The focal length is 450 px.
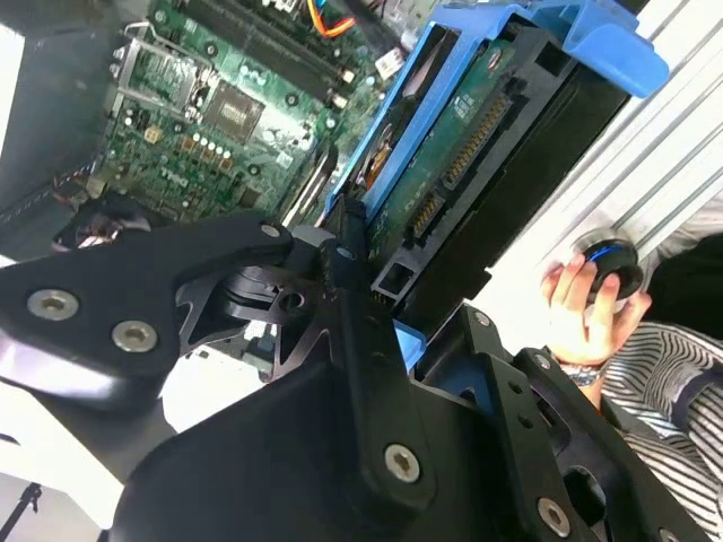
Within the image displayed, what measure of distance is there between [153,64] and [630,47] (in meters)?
0.381

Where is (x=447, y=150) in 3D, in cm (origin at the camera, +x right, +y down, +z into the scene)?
(2.3, -3.1, 11.6)

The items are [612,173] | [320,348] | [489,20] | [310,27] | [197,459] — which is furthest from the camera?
[612,173]

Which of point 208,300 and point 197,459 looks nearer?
point 197,459

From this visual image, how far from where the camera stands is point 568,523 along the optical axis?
67 millimetres

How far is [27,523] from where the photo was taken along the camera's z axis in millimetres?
1182

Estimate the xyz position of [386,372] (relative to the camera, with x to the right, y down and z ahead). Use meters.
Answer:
(0.005, 0.018, 0.079)

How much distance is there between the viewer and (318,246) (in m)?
0.121

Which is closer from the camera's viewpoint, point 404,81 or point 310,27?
point 404,81

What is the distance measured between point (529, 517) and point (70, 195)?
1.352ft

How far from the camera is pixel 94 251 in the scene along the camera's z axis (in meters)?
0.077

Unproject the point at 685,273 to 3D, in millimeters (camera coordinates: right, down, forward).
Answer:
(516, 8, 702)

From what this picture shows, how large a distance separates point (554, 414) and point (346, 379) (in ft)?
0.195

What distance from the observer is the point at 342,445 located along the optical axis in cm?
6.7

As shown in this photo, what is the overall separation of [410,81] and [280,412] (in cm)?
14.8

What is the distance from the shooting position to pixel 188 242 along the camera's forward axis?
0.091 metres

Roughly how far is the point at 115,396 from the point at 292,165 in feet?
1.230

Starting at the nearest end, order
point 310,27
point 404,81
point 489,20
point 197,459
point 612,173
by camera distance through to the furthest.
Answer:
point 197,459
point 489,20
point 404,81
point 310,27
point 612,173

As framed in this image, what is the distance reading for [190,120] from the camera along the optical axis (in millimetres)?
391

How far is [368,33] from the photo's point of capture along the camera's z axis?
0.300 m

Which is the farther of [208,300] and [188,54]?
[188,54]

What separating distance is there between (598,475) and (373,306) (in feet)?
0.190

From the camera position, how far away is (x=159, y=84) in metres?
0.378
